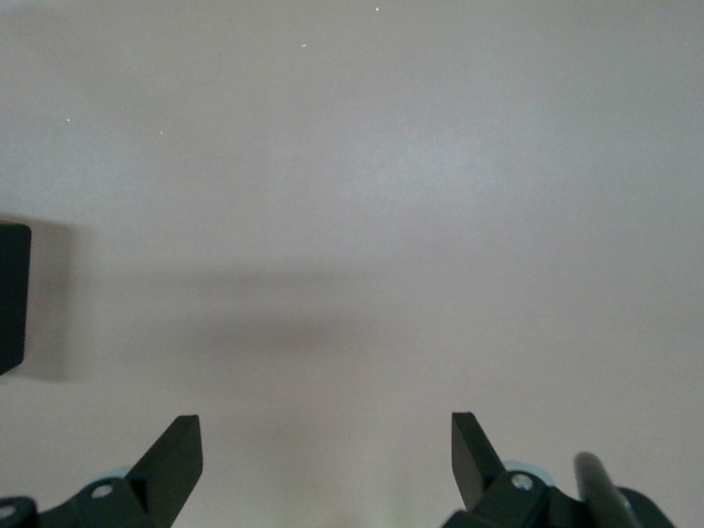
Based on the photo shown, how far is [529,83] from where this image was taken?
598mm

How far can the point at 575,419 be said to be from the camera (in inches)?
26.12

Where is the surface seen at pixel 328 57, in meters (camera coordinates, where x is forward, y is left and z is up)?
(0.598, 0.037, 0.294)

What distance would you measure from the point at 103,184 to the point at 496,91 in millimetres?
588

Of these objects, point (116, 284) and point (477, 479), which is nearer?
point (477, 479)

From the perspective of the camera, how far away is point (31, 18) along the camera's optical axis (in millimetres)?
599

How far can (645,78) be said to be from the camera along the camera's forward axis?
59.3 cm

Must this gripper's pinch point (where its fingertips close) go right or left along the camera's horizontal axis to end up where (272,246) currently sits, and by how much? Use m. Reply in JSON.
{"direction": "left", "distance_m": 0.112}

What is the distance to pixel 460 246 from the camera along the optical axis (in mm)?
631

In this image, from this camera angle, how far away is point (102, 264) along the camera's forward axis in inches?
25.37

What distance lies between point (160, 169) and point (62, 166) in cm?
14.8

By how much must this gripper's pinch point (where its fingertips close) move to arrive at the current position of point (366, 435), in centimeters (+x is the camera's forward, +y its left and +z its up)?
(51.0, -3.0, -20.9)

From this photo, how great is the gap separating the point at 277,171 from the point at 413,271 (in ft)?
0.813

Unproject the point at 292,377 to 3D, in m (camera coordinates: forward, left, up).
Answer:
(0.663, 0.098, -0.175)

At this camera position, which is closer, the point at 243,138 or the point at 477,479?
the point at 477,479

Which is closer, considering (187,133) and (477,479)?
(477,479)

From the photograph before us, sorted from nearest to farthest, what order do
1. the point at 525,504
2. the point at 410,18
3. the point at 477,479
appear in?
the point at 525,504, the point at 477,479, the point at 410,18

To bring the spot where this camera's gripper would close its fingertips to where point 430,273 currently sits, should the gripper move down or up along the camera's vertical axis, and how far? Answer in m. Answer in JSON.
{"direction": "up", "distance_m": 0.048}

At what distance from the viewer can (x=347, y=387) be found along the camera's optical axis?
0.664m

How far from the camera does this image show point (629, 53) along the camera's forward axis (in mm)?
589

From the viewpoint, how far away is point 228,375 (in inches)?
26.16

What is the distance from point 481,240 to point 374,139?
0.706ft

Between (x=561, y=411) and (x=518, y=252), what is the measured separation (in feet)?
0.865

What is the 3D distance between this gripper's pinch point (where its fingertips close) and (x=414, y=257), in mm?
486

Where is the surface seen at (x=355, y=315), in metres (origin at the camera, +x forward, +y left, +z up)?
(0.648, -0.002, -0.075)

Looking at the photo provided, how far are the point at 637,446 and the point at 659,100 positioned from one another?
1.722 feet

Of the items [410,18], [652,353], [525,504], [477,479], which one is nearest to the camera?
[525,504]
